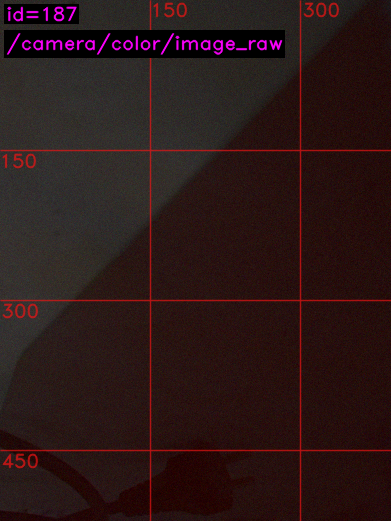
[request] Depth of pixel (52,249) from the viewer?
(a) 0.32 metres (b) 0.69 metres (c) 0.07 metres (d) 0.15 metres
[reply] d
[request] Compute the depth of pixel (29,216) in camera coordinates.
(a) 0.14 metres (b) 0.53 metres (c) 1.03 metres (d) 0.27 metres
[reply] a
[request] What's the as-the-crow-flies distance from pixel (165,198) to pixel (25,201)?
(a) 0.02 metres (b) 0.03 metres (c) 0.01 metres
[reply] b
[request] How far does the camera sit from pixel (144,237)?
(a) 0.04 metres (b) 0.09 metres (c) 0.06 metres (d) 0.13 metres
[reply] d
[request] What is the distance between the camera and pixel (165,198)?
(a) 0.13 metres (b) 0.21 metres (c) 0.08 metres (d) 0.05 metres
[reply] a
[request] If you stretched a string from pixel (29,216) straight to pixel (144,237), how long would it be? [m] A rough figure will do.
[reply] 0.03 metres
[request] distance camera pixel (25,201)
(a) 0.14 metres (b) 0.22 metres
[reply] a
